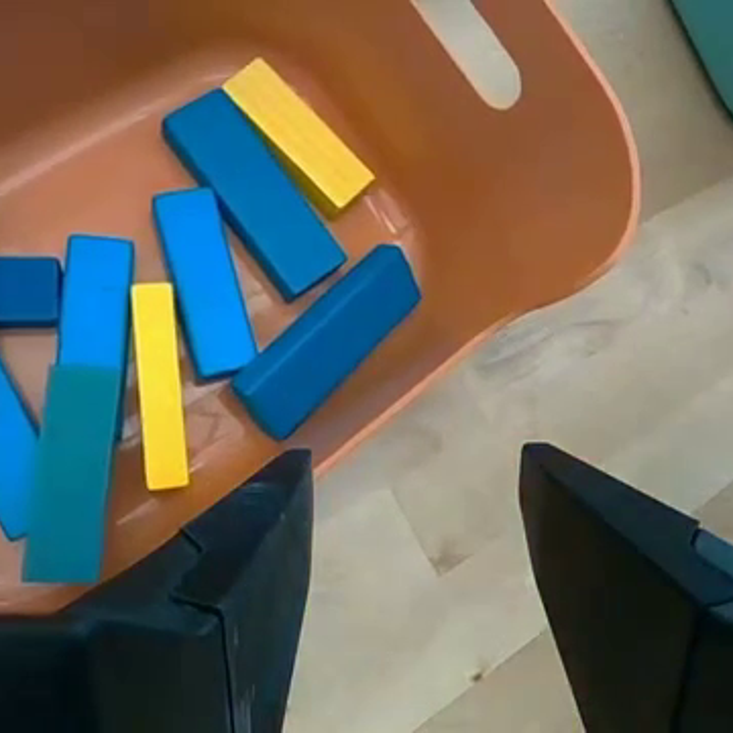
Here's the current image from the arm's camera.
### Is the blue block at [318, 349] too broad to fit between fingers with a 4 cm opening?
no

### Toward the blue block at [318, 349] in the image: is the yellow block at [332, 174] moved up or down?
down

